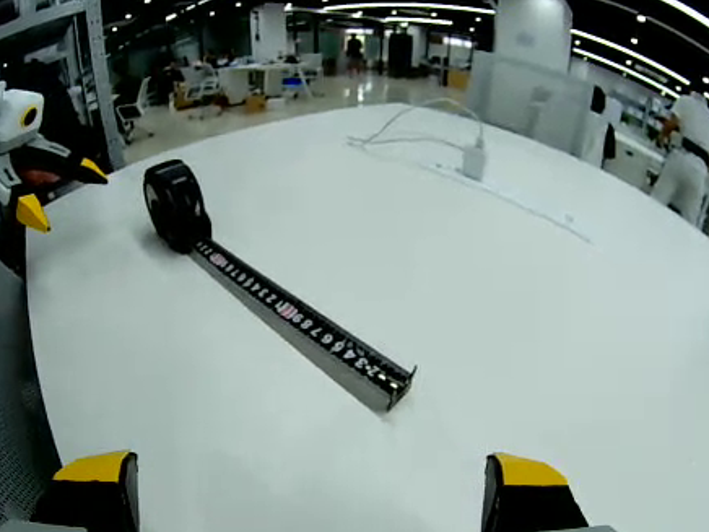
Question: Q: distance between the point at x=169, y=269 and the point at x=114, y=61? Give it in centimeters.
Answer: 556.5 cm

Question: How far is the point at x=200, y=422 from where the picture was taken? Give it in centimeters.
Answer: 16.9 cm

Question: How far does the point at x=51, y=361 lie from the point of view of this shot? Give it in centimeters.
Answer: 17.8 cm

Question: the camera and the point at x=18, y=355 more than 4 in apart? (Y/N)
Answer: Y

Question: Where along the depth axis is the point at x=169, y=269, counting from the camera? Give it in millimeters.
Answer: 279 mm

